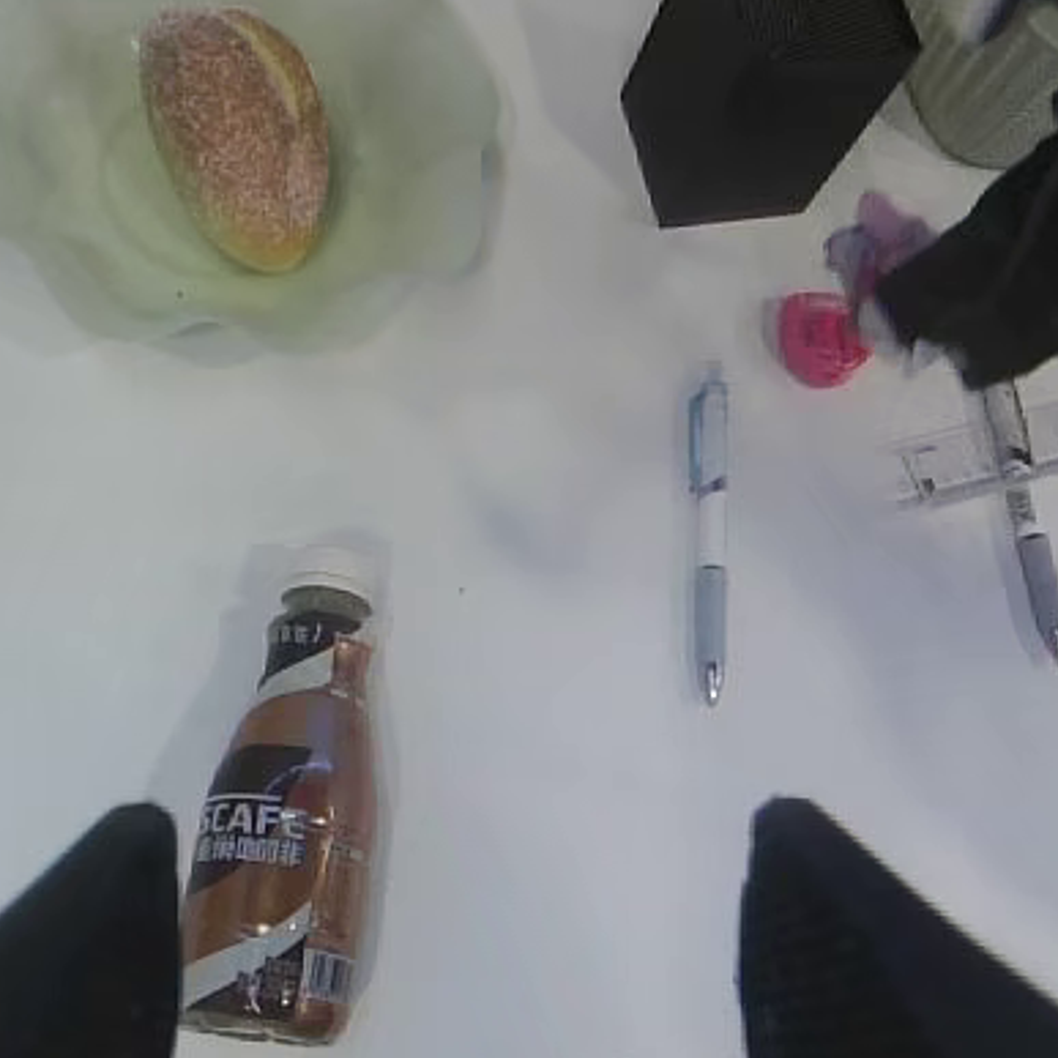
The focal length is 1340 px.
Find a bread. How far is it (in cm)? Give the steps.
Pixel: (233, 102)
Endpoints: (206, 8), (281, 271)
Size in the image = √((281 − 206)² + (271 − 8)²) = 273 px
Real size ≈ 10.1 cm
Depth = focal length × real size ÷ size in the image = 1340 × 10.1 ÷ 273 = 49.6 cm
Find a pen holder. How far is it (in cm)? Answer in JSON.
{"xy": [780, 42], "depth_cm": 49.9}
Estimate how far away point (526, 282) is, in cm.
57.3
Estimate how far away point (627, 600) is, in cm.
53.0
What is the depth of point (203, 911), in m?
0.418
